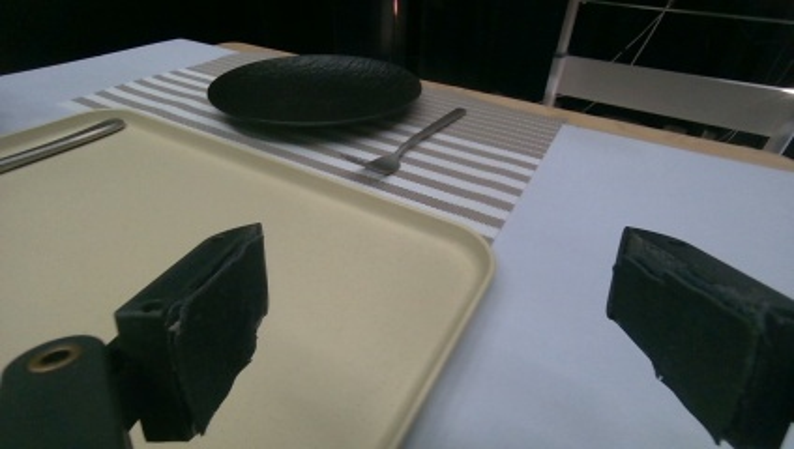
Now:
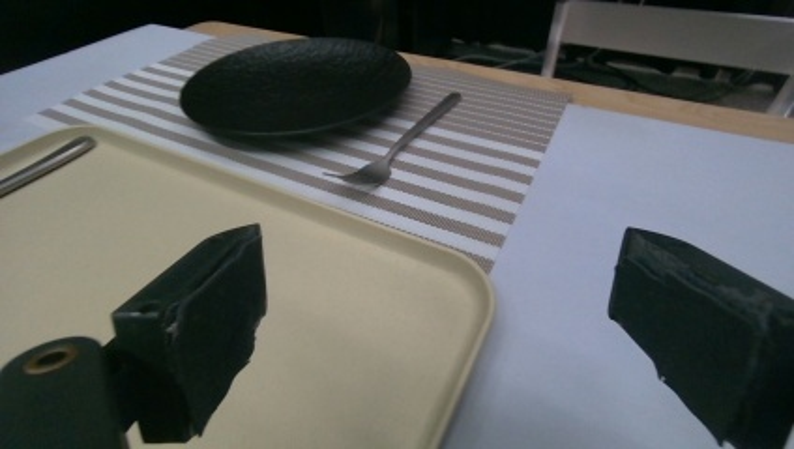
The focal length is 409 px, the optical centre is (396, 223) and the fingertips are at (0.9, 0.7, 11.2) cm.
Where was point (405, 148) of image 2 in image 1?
[413, 147]
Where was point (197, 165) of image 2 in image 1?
[223, 146]
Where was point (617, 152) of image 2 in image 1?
[608, 163]
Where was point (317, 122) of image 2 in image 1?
[334, 118]
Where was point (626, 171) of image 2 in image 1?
[616, 178]
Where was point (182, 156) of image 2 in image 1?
[210, 138]
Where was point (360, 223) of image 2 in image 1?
[374, 199]
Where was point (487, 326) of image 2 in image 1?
[483, 291]
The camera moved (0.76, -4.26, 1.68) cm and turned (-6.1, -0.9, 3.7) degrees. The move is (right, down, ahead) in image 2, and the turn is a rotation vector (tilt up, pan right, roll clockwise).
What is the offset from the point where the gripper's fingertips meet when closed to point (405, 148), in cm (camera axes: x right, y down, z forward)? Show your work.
Match in image 1: (413, 147)
Lens distortion: small
Corrected for the turn = (413, 147) rotated by (6.1, 0.9, -3.7) degrees = (413, 100)
Parallax in y = 100 - 148 = -48 px
Pixels from centre = 100 - 223 = -123 px
Depth = (focal length * move down - pixels from centre * move ahead) / parallax = (409 * (-4.26) - (-123) * 1.68) / (-48) = (-1742.34 - (-206.64)) / (-48) = -1535.7 / (-48) = 32.0 cm
Right of the camera = (x - centre x) * depth / focal length = (405 - 396) * 32.0 / 409 = 0.7 cm
Down from the camera = (y - centre y) * depth / focal length = (148 - 223) * 32.0 / 409 = -5.9 cm
Offset = (right, down, depth) - fingertips = (0.7, -5.9, 32.0) - (0.9, 0.7, 11.2) = (-0.2, -6.6, 20.8) cm
Between the fingers? no
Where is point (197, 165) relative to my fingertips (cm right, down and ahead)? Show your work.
Match in image 1: (223, 146)
Lens distortion: small
Corrected for the turn = (223, 146) rotated by (6.1, 0.9, -3.7) degrees = (220, 112)
Parallax in y = 112 - 165 = -53 px
Pixels from centre = 112 - 223 = -111 px
Depth = (focal length * move down - pixels from centre * move ahead) / parallax = (409 * (-4.26) - (-111) * 1.68) / (-53) = (-1742.34 - (-186.48)) / (-53) = -1555.86 / (-53) = 29.4 cm
Right of the camera = (x - centre x) * depth / focal length = (197 - 396) * 29.4 / 409 = -14.3 cm
Down from the camera = (y - centre y) * depth / focal length = (165 - 223) * 29.4 / 409 = -4.2 cm
Offset = (right, down, depth) - fingertips = (-14.3, -4.2, 29.4) - (0.9, 0.7, 11.2) = (-15.2, -4.9, 18.2) cm
Between the fingers? no
